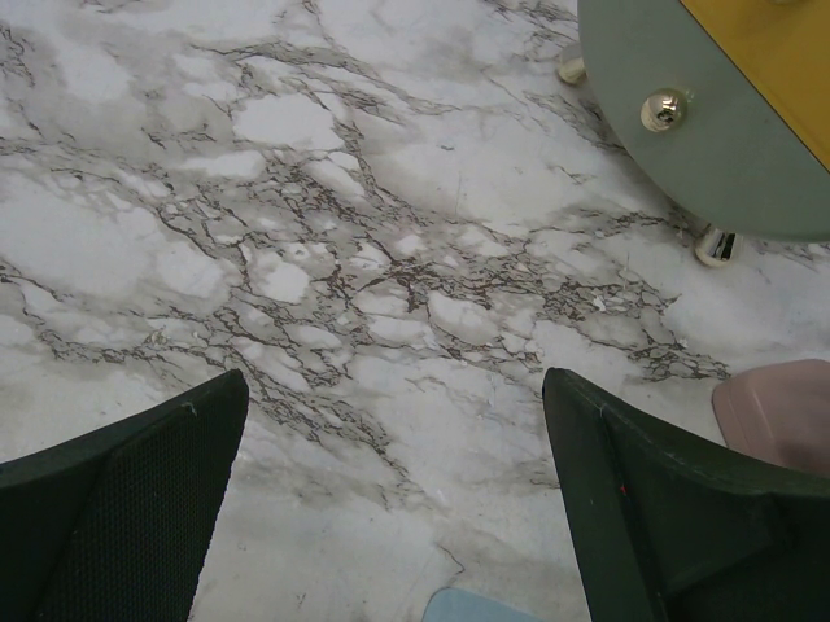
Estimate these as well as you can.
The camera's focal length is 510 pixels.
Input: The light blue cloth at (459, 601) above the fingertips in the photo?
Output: no
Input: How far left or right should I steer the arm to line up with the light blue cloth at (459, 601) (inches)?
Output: right 0.9 in
